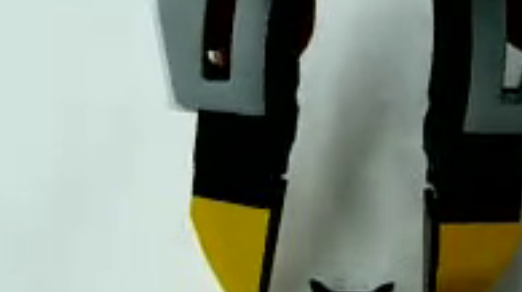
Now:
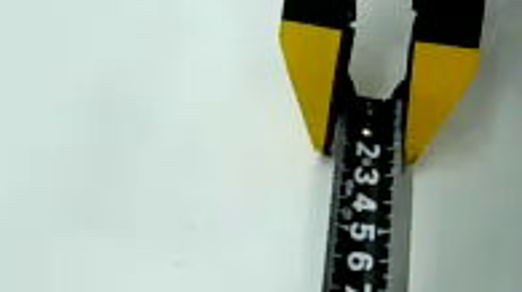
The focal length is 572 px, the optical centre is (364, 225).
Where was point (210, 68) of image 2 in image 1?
hidden
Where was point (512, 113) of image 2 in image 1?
hidden
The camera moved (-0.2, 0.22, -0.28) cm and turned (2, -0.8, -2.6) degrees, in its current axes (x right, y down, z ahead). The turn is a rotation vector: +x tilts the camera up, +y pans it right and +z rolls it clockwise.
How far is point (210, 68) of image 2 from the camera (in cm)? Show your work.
Same point in image 1: hidden, so can't triangulate
Depth by eye ≈ 22.4 cm
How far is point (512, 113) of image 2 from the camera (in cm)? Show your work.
Same point in image 1: hidden, so can't triangulate
Depth by eye ≈ 21.9 cm
